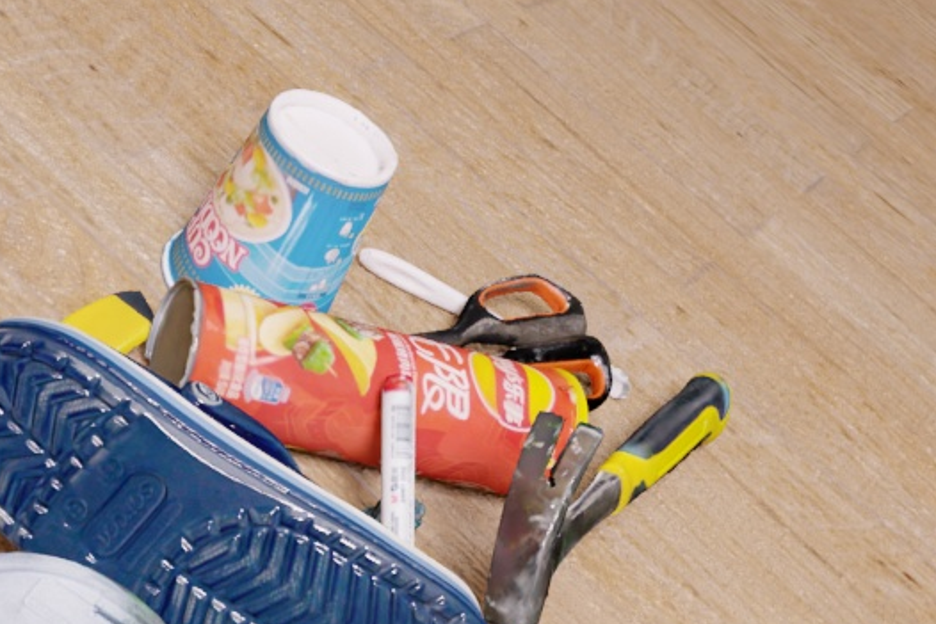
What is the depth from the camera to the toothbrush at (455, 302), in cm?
94.6
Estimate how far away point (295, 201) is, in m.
0.788
